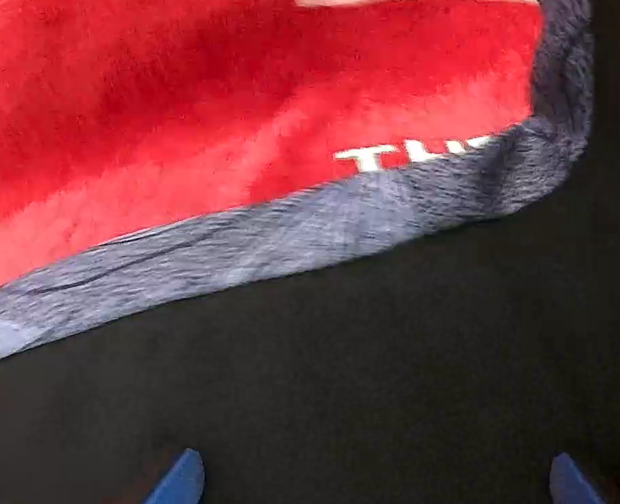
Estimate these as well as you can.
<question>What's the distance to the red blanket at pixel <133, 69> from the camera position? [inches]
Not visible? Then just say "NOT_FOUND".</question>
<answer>7.1 inches</answer>
